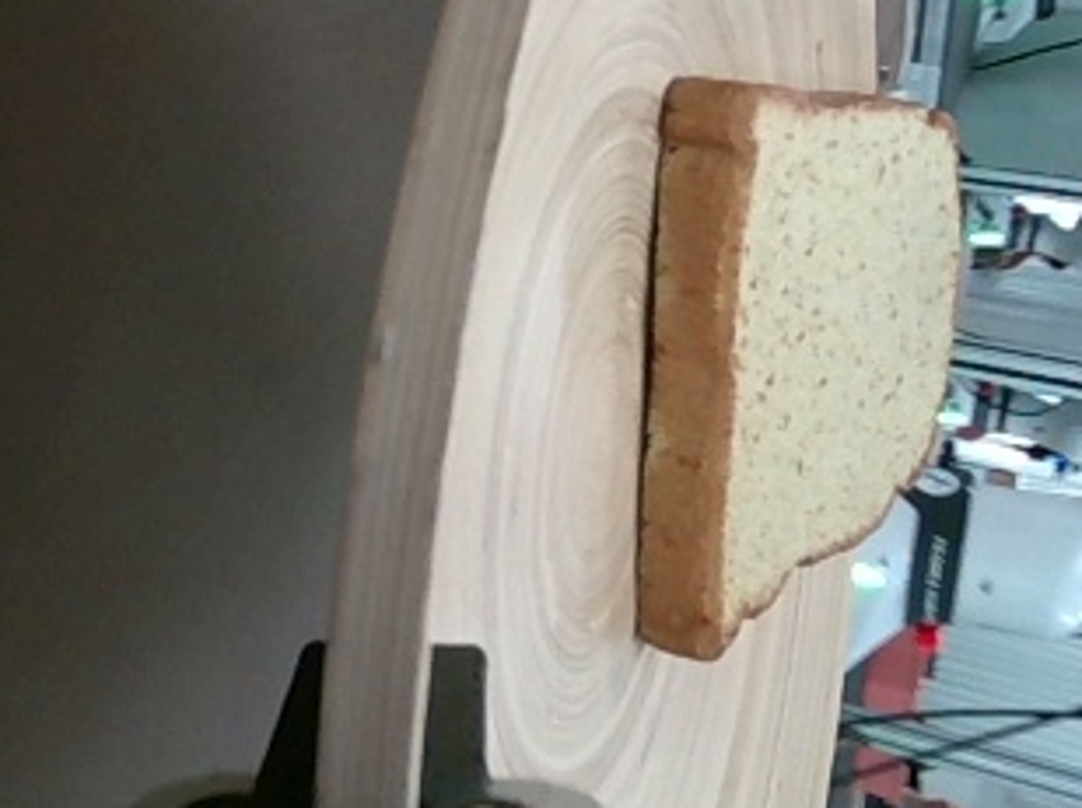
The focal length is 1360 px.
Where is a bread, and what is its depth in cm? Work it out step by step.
Position in the image: (807, 211)
Endpoints: (790, 572), (816, 97)
Apparent size = sqrt((816 - 790)**2 + (572 - 97)**2) = 476 px
True size ~ 9.2 cm
Depth = focal length * true size / apparent size = 1360 * 9.2 / 476 = 26.3 cm
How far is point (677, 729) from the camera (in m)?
0.25
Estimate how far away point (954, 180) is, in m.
0.31
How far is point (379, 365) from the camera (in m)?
0.12
